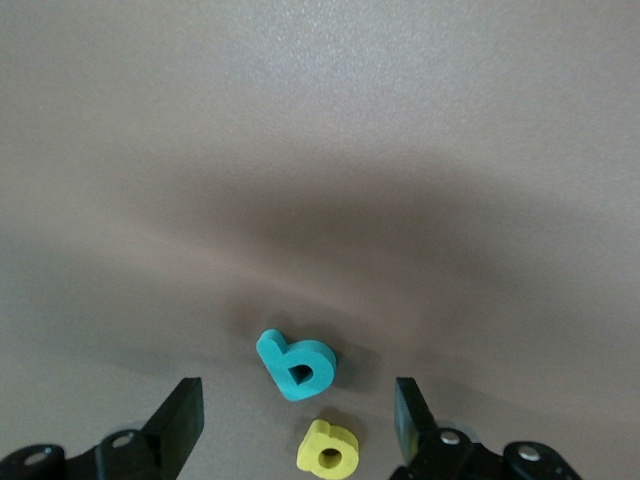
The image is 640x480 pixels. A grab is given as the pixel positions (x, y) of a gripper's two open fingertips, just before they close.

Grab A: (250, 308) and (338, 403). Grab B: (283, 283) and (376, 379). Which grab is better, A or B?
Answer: A

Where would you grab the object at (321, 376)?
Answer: [[250, 375], [352, 337]]

